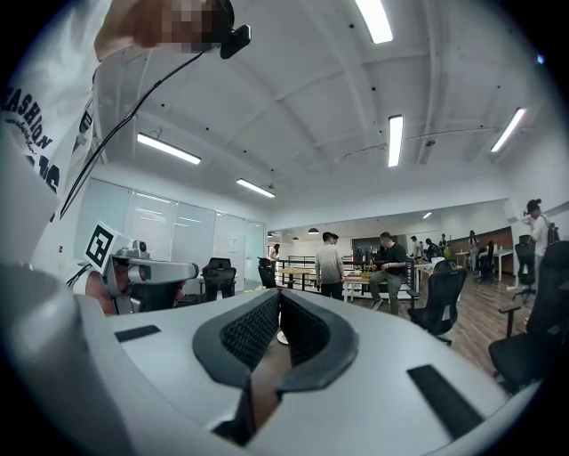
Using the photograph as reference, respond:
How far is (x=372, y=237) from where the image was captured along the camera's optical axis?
21.050 ft

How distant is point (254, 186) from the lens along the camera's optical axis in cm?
311.7

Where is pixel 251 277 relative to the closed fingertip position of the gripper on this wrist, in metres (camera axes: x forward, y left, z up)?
(4.195, 1.109, -1.682)

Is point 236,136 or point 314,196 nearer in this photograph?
point 236,136

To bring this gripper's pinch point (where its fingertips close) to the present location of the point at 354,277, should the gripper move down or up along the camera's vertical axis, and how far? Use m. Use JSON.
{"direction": "down", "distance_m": 0.911}

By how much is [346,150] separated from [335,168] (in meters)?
0.723

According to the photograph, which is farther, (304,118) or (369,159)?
(369,159)

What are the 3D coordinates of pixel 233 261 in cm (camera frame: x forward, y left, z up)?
(379.7, 151.6, -105.6)

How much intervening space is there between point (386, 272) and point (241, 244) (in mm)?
3790

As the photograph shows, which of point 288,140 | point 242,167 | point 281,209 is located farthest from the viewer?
point 281,209

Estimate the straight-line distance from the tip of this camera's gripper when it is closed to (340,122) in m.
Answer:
3.122

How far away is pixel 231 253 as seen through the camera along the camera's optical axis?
3782 millimetres

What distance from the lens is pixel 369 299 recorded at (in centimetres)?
265.0

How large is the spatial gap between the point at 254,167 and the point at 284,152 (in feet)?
2.902

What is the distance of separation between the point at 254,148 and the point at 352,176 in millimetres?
2749

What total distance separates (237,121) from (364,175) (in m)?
3.367

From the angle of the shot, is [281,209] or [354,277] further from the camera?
[281,209]

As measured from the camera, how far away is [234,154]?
9.569 feet

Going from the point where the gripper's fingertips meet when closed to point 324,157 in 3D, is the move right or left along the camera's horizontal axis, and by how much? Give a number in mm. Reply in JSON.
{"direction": "right", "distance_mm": 1070}

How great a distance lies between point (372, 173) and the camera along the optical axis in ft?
10.309

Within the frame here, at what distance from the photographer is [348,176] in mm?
3524

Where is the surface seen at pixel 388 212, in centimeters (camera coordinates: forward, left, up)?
(277.2, -253.7, 32.8)

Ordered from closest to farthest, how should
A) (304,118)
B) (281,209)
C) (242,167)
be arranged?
(304,118)
(242,167)
(281,209)

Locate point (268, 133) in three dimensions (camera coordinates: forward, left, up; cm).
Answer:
(253.5, 34.6, 198.5)

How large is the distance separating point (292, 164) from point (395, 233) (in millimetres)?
6796

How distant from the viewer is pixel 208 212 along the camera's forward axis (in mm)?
3344

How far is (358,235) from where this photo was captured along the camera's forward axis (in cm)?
678.8
